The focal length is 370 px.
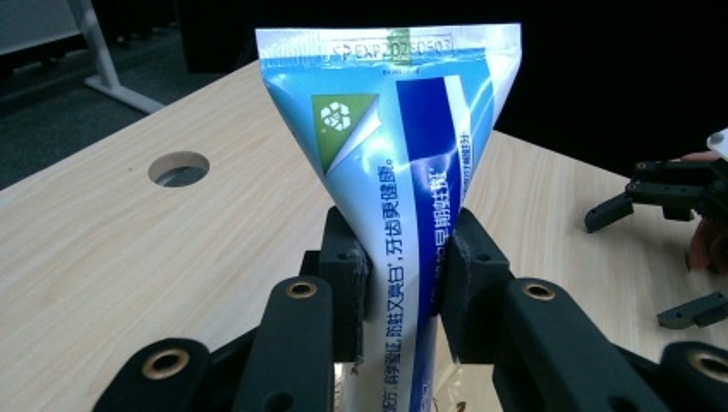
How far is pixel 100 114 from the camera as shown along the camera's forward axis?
4.627 feet

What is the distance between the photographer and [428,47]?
87mm

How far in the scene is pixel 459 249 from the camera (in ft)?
0.26

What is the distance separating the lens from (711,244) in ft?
1.02

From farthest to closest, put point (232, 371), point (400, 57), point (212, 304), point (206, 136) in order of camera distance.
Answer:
point (206, 136) → point (212, 304) → point (400, 57) → point (232, 371)

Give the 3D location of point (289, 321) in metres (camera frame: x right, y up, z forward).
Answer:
(-0.012, -0.019, 0.062)

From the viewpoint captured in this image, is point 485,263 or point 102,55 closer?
point 485,263

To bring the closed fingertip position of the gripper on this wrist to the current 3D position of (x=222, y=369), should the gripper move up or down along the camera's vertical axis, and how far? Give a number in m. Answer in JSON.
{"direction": "down", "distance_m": 0.020}

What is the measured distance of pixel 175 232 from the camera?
0.27 meters

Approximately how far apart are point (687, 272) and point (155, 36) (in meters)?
2.29

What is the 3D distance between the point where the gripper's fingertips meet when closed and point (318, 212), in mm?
201

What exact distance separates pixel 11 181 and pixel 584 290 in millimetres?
1504

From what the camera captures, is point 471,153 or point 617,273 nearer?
point 471,153

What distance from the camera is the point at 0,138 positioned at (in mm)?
1250

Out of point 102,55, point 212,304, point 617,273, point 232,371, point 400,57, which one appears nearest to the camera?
point 232,371

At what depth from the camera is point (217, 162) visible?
334 mm

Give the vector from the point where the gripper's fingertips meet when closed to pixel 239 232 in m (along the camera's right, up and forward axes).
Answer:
(-0.104, -0.012, 0.168)

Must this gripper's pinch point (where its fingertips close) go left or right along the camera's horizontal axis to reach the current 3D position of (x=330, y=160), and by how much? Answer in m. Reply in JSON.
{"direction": "left", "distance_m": 0.017}

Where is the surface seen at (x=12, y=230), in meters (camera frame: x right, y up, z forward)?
(-0.243, -0.017, 0.256)

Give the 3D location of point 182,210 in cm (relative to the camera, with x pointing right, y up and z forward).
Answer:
(-14.1, -0.3, 28.9)

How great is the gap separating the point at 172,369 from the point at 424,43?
0.268 ft

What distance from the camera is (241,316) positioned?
9.25 inches

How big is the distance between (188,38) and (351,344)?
5.156 ft

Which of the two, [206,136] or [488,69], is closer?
[488,69]

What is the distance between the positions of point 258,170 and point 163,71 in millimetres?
1686

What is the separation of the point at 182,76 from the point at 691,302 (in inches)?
74.18

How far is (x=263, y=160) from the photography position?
0.34 meters
